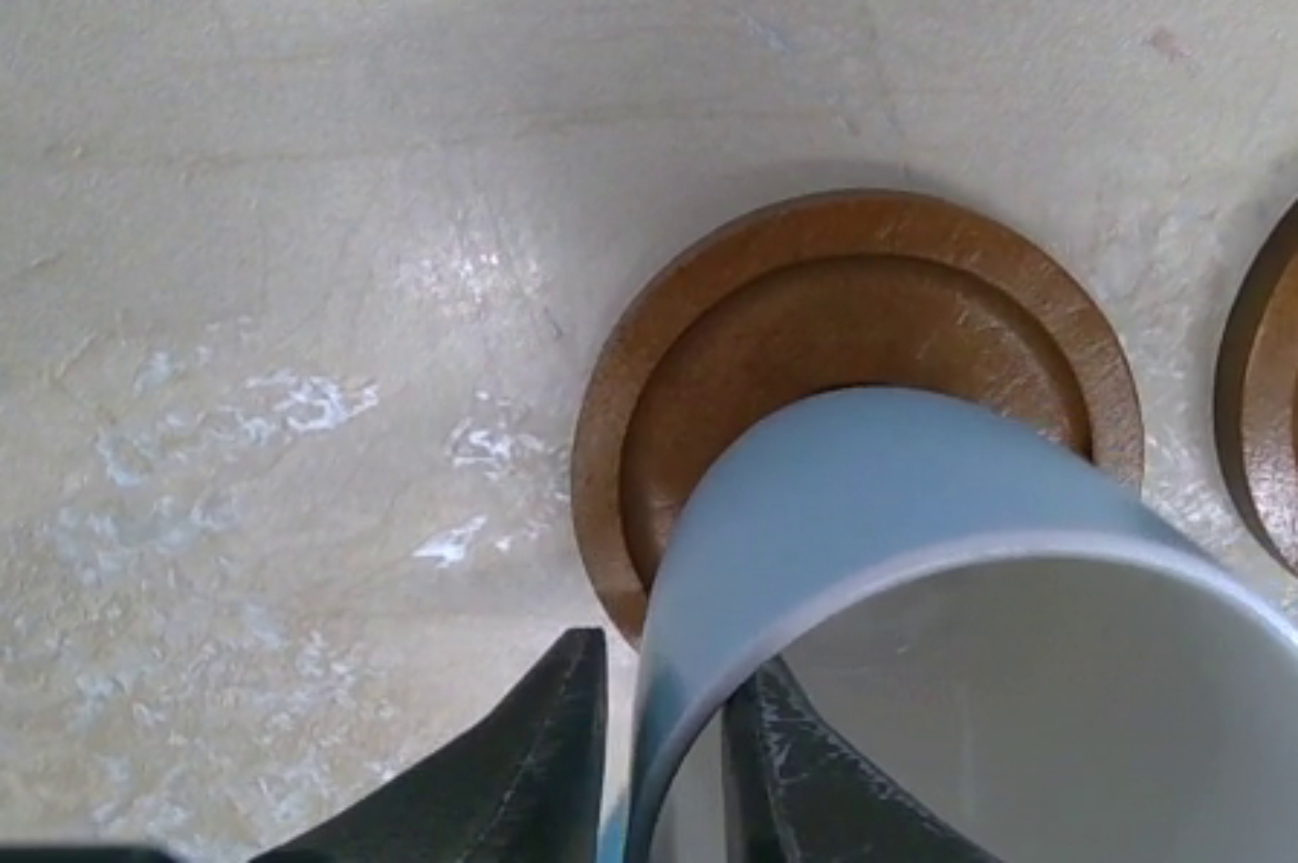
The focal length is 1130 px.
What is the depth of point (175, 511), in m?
0.220
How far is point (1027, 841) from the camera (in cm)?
18.6
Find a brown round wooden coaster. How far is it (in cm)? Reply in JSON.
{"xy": [838, 291], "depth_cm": 20.4}
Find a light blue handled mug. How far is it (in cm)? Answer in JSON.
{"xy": [986, 612], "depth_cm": 21.6}
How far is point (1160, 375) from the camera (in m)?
0.222
